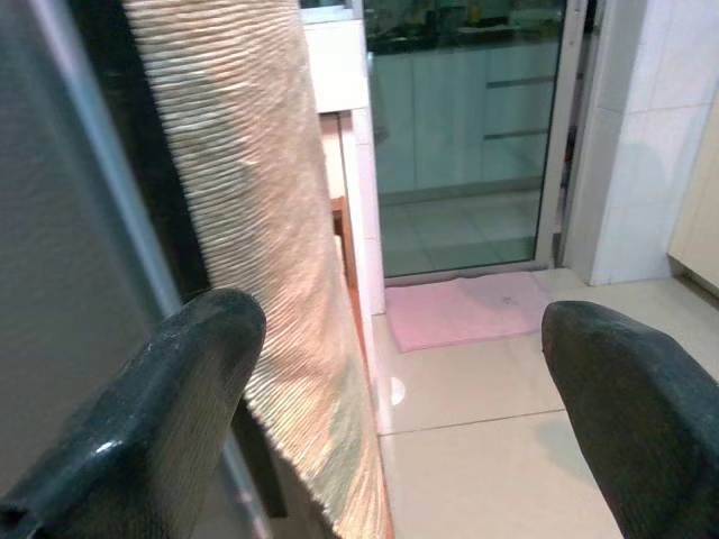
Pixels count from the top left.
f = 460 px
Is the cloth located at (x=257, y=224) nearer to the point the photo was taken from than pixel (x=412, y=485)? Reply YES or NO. YES
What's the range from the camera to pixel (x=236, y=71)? 10.5 cm
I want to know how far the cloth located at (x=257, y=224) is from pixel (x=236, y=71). 3.8 cm
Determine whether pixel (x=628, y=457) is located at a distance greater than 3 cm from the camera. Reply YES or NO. YES
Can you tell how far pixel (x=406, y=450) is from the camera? 96.3 cm
